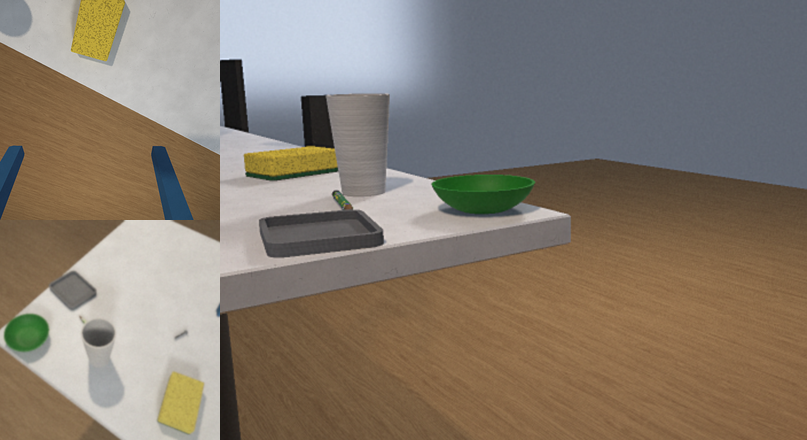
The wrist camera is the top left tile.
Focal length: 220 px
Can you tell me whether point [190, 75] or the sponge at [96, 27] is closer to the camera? sponge at [96, 27]
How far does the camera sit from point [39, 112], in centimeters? 146.6
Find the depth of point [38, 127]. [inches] 60.6
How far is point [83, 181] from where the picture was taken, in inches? 74.5
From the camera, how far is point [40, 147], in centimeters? 165.1
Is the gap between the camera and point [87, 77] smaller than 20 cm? No
